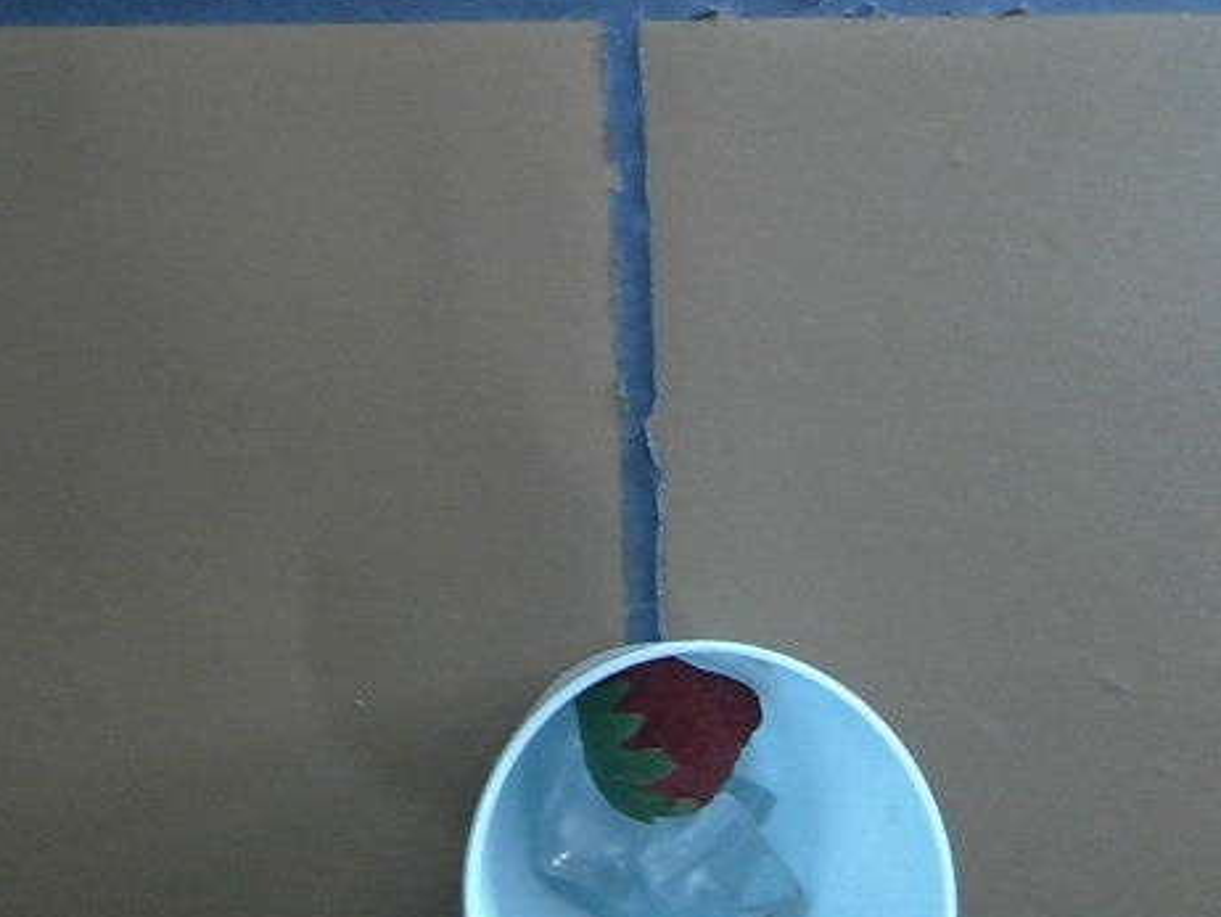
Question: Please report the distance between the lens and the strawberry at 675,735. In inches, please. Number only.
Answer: 10.1

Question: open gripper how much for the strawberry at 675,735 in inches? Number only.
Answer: 1.5

